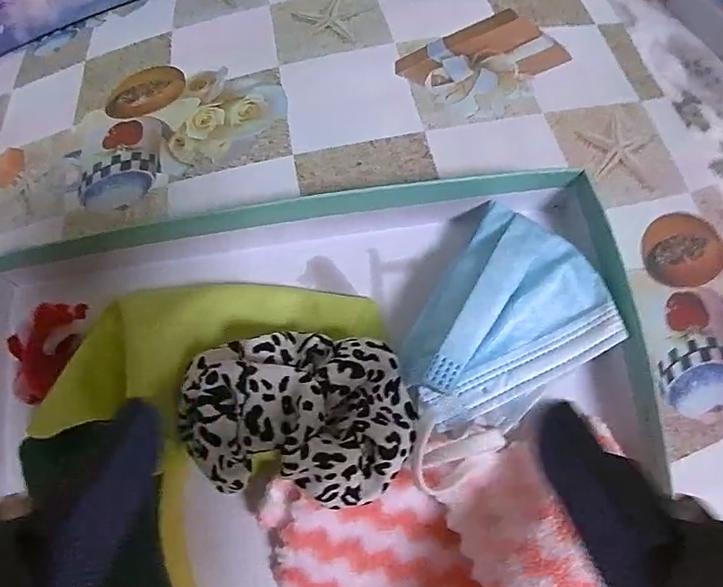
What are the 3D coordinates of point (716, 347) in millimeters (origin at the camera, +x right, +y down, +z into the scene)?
(169, 28, 196)

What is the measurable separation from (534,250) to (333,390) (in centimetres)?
9.4

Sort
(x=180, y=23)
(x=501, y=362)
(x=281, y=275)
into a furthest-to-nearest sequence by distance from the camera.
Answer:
(x=180, y=23) → (x=281, y=275) → (x=501, y=362)

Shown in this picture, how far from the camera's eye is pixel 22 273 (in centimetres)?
21.3

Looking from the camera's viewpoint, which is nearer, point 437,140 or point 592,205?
point 592,205

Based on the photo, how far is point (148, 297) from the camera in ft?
0.66

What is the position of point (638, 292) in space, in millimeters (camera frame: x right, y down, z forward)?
(128, 1, 208)

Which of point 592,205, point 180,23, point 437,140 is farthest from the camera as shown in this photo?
point 180,23

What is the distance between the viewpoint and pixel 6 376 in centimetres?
20.8

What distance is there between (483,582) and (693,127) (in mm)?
260

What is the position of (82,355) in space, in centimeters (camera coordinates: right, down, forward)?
(-11.7, 2.8, 18.8)

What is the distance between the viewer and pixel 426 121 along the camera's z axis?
0.24 m

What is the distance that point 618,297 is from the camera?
0.18 metres

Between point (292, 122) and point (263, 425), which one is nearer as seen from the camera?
point (263, 425)

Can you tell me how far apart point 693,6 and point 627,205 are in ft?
0.60

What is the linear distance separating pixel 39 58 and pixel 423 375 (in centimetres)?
35.0

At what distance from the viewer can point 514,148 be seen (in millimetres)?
236

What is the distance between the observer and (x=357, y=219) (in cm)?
21.3

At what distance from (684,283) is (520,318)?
0.341ft

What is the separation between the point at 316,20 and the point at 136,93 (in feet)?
0.39

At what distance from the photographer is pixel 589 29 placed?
260mm

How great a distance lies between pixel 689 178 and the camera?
0.737 ft
